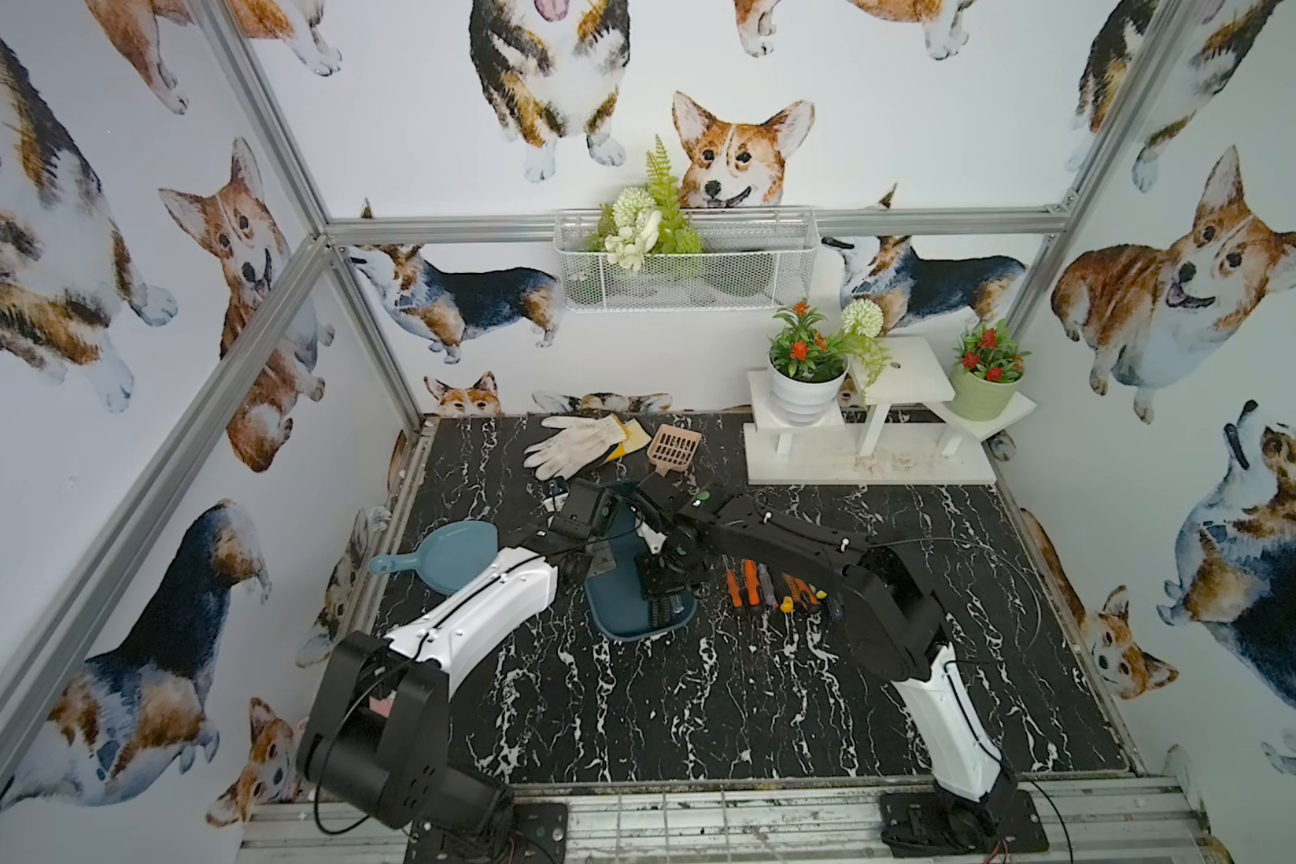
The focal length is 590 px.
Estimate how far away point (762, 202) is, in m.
0.94
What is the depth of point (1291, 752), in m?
0.65
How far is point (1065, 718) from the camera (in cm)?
84.5
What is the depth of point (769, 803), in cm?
78.5
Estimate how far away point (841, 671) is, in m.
0.89
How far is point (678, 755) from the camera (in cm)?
81.7
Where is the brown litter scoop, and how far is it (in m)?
(676, 449), 1.182 m
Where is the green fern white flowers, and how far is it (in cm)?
(651, 218), 79.5 cm
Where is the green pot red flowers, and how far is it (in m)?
(985, 376), 0.942 m
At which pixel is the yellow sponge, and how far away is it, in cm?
(636, 435), 118.7 cm
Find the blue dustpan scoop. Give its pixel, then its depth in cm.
(441, 558), 103.7 cm
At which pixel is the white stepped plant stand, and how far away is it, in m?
(897, 419), 1.236 m
